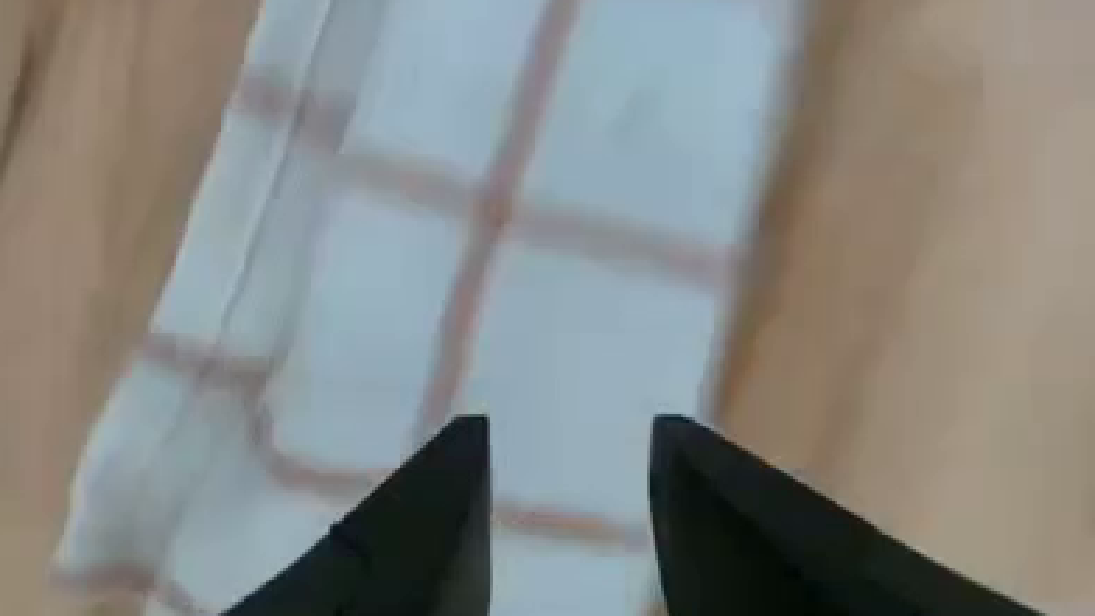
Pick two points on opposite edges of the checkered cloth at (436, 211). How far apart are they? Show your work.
Real size ≈ 13.1 cm
Edge pixels: (216, 149), (731, 296)
Size in pixels = √((731 - 216)² + (296 - 149)²) = 536 px
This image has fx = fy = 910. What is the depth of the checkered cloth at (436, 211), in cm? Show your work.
Distance = focal length × real size / size in pixels = 910 × 13.1 / 536 = 22.2 cm
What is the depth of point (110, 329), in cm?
20.9
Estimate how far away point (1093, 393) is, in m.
0.25
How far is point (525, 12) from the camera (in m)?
0.22
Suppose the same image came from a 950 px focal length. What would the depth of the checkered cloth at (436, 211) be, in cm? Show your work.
Distance = focal length × real size / size in pixels = 950 × 13.1 / 536 = 23.2 cm
